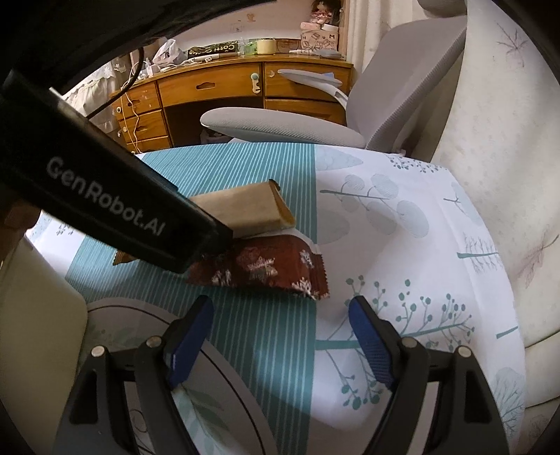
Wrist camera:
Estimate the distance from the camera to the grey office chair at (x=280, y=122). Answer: About 25.3 centimetres.
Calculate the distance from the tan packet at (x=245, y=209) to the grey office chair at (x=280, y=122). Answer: About 19.1 centimetres.
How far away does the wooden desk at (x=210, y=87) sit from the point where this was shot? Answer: About 69.6 centimetres.
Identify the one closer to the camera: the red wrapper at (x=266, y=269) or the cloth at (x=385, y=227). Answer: The red wrapper.
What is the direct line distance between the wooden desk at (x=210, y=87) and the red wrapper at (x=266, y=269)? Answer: About 92.6 centimetres.
